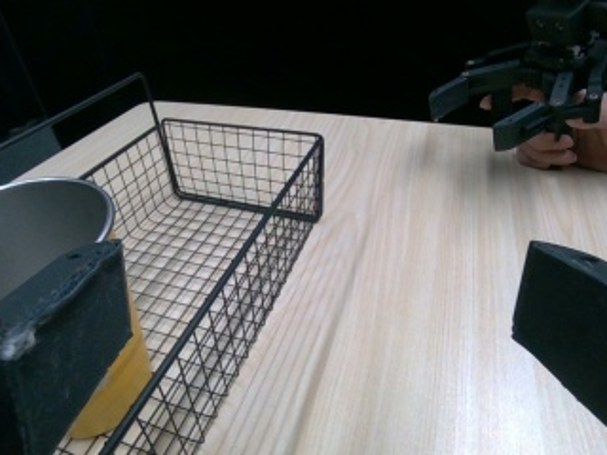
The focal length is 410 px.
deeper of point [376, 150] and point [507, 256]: Point [376, 150]
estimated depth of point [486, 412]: 21.8 centimetres
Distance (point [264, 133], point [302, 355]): 32.5 centimetres
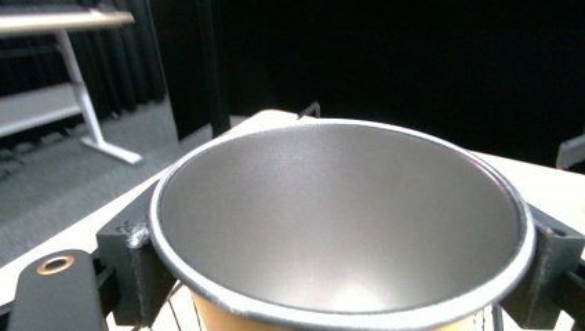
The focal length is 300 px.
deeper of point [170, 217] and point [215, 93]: Point [215, 93]
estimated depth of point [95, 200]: 138.2 centimetres
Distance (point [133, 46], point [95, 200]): 127.2 centimetres
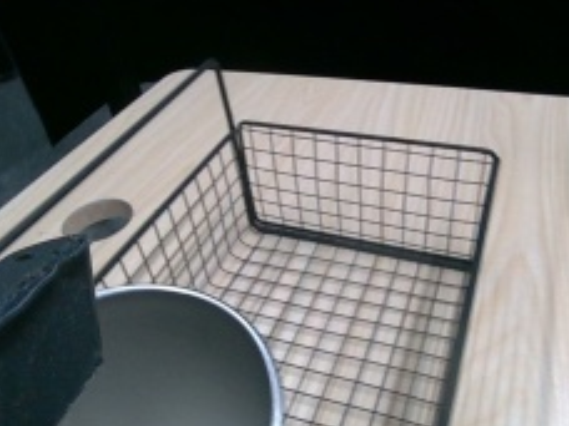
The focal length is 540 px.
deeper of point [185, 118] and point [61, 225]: Point [185, 118]
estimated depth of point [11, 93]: 230.4 centimetres
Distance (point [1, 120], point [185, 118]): 190.4 centimetres
